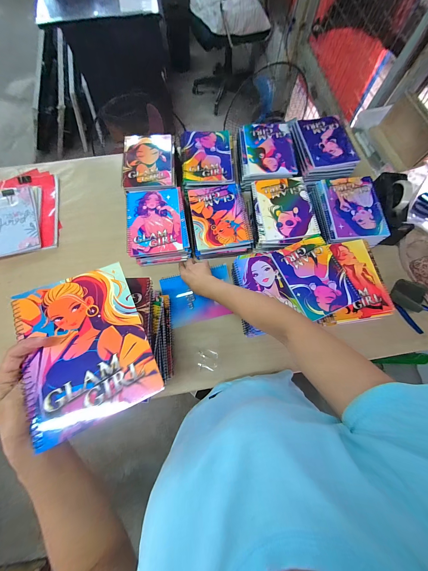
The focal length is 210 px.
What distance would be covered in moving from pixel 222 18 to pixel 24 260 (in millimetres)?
2432

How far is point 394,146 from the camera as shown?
715mm

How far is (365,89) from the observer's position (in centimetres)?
102.7

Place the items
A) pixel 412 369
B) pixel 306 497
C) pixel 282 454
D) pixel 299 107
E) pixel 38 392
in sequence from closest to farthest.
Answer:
pixel 306 497
pixel 282 454
pixel 38 392
pixel 412 369
pixel 299 107

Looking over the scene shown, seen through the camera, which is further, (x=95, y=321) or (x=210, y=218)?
(x=210, y=218)

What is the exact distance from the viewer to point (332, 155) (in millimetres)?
678

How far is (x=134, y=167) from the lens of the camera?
66.0 cm

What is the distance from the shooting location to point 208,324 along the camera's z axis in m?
0.607

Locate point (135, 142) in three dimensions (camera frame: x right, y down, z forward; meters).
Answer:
(-0.258, -0.468, 0.692)

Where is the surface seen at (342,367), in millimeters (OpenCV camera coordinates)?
(156, 99, 256)

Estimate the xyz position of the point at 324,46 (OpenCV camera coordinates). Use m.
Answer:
(0.636, -1.371, 1.212)

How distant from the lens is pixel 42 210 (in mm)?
708

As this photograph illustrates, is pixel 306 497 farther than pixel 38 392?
No

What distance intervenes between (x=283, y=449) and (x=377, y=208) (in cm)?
68.7

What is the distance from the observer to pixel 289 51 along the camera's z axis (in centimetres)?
154.0

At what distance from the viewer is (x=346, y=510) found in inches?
5.78

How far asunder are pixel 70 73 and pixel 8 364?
253.6 cm

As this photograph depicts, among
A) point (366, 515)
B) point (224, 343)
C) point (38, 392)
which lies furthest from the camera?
point (224, 343)

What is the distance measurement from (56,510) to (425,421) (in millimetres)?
426

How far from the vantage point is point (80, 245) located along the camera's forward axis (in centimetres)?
70.4

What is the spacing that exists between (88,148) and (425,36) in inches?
99.40

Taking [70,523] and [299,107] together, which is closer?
[70,523]

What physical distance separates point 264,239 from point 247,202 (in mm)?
223
